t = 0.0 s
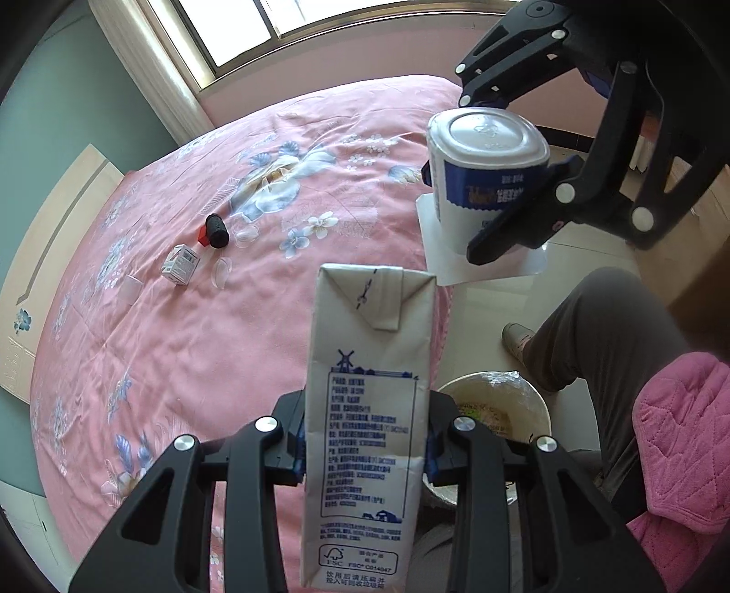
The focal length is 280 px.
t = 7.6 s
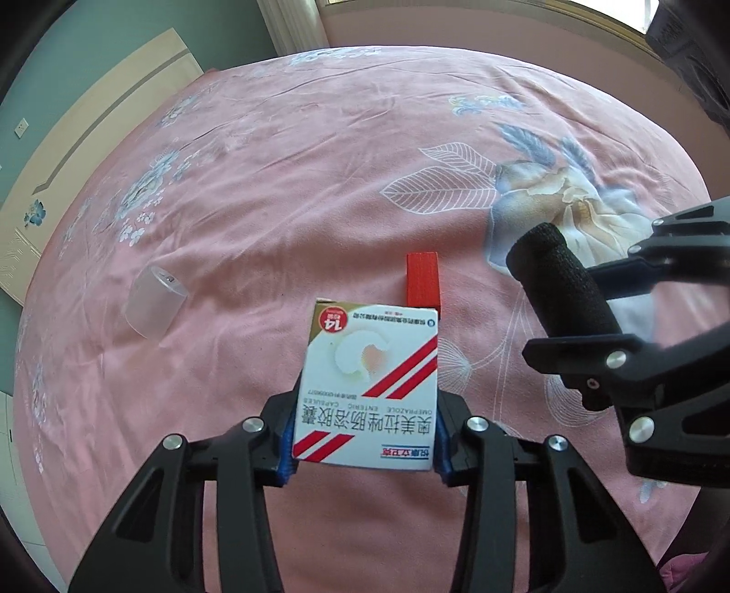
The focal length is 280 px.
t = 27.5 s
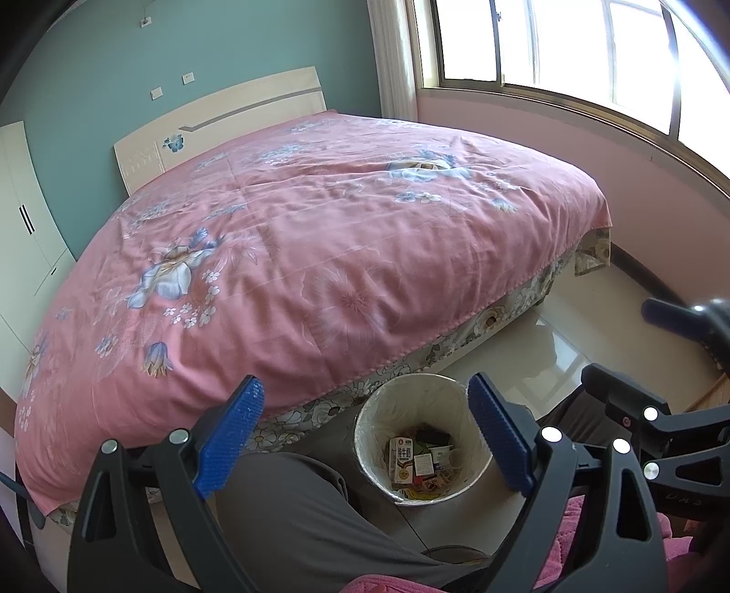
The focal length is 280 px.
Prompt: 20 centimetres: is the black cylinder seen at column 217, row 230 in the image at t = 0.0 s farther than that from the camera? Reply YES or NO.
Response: YES.

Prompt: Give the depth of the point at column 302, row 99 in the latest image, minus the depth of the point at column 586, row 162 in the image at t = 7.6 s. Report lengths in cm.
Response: 159.7 centimetres.

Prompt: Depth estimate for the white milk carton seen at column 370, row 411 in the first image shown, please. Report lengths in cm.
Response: 7.6 centimetres.

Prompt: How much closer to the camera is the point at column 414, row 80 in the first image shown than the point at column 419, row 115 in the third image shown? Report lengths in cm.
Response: 133.9 centimetres.

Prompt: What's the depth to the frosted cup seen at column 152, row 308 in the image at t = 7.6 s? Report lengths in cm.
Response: 19.8 centimetres.

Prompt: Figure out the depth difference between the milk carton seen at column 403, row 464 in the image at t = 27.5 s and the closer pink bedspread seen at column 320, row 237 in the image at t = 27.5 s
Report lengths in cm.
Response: 18.0 centimetres.

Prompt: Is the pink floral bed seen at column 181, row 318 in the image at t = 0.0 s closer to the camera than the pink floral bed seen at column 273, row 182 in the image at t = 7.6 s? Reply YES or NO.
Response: NO.

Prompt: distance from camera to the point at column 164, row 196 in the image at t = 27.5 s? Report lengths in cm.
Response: 100.8 centimetres.

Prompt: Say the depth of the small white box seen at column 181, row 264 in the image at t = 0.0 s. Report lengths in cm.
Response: 37.8 centimetres.

